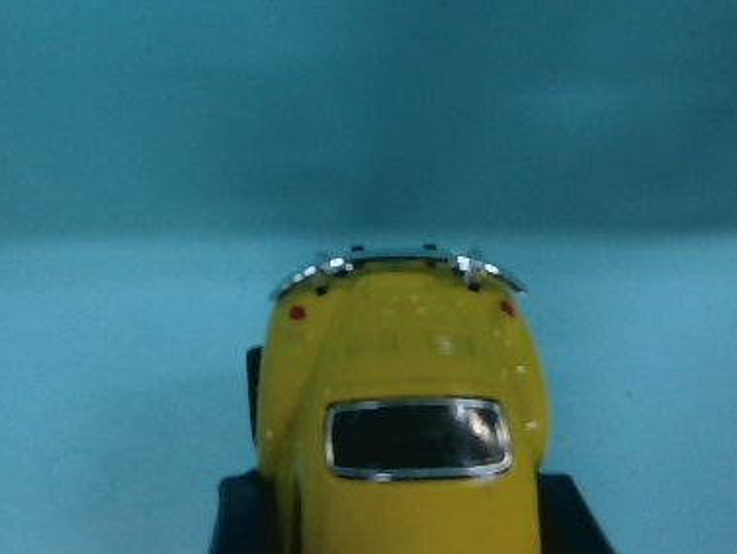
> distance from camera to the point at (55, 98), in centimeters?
It's about 18.3 cm away.
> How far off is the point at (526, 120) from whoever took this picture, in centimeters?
18.4 cm, roughly.
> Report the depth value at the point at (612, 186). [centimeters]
About 18.7 cm from the camera.
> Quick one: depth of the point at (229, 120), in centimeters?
The camera is 18.4 cm from the point at (229, 120).
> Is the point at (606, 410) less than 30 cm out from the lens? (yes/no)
yes
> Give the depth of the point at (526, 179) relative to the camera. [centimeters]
Approximately 18.6 cm.
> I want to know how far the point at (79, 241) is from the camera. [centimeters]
Estimated at 18.9 cm.
